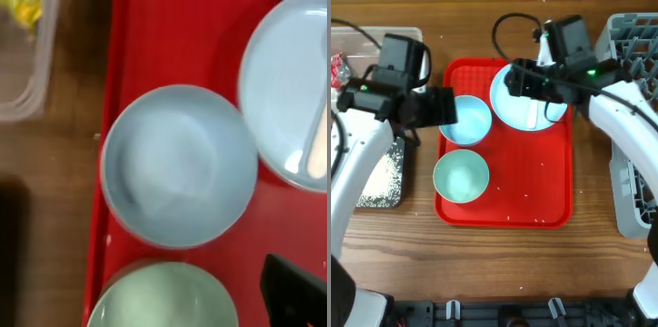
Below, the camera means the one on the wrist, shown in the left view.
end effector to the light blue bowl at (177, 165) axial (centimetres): 16.6
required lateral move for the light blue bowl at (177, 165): right
